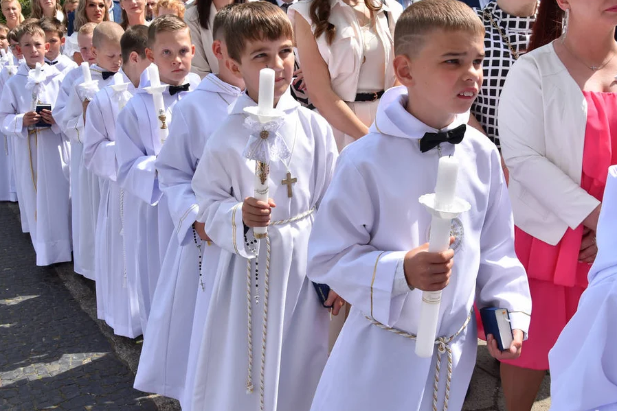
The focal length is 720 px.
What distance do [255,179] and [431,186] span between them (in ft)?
2.28

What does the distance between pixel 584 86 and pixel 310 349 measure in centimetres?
161

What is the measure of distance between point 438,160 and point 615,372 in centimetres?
93

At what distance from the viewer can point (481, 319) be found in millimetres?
2531

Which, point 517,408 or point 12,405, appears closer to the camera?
point 517,408

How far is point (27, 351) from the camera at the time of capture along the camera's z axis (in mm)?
4797

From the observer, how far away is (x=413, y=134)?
7.52 feet

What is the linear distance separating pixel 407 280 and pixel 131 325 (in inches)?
124

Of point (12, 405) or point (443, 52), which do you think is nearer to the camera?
point (443, 52)

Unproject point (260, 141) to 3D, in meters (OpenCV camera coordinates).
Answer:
(-0.17, -0.23, 2.63)

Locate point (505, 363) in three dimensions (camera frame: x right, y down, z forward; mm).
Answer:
(886, 715, 3279)

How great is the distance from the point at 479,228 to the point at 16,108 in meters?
6.22

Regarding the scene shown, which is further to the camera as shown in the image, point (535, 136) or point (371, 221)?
point (535, 136)

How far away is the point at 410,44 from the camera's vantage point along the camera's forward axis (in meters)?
2.35

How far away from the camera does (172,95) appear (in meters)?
4.31

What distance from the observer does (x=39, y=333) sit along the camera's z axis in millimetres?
5108

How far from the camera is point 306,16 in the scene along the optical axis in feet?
12.9

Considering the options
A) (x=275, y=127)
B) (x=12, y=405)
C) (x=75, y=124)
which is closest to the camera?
(x=275, y=127)

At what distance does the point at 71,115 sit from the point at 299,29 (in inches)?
109

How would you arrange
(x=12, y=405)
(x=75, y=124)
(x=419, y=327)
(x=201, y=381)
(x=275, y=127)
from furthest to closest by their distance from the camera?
(x=75, y=124)
(x=12, y=405)
(x=201, y=381)
(x=275, y=127)
(x=419, y=327)

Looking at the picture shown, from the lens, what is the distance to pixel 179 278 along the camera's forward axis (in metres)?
3.64

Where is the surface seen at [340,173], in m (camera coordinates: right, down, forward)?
(0.10, -0.10, 2.32)

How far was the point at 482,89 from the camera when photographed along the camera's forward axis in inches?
143
